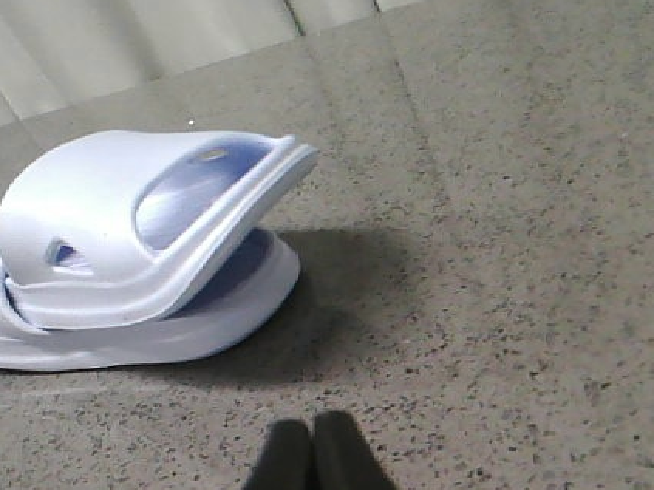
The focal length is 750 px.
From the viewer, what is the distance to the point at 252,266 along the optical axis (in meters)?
0.321

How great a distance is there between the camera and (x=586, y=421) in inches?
8.83

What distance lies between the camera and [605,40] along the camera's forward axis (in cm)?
41.5

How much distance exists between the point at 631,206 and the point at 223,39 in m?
0.481

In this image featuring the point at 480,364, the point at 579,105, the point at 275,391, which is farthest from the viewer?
the point at 579,105

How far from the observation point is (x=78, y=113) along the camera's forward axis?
0.760 metres

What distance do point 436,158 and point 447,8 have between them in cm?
21.5

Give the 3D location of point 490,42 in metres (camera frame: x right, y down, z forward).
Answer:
(0.102, -0.126, 0.478)

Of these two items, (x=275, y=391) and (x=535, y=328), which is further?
(x=275, y=391)

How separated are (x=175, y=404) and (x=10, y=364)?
0.382 feet

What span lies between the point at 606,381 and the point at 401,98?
0.271 meters

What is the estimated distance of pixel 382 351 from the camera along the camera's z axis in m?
0.286

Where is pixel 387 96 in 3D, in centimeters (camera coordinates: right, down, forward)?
(3.8, -9.3, 47.8)

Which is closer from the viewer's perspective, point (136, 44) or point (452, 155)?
point (452, 155)

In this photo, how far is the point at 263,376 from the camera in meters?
0.304

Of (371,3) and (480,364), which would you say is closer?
(480,364)

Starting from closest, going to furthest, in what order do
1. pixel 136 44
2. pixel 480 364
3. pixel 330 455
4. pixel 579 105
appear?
pixel 330 455 → pixel 480 364 → pixel 579 105 → pixel 136 44

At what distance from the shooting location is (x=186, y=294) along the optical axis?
0.824 feet

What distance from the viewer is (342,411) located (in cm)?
26.8

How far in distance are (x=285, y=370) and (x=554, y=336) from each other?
105mm

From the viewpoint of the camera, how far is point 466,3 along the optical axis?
0.549 meters

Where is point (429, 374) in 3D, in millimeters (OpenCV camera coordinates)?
(36, 46, 266)

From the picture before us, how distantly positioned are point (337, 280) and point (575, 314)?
11.1 centimetres
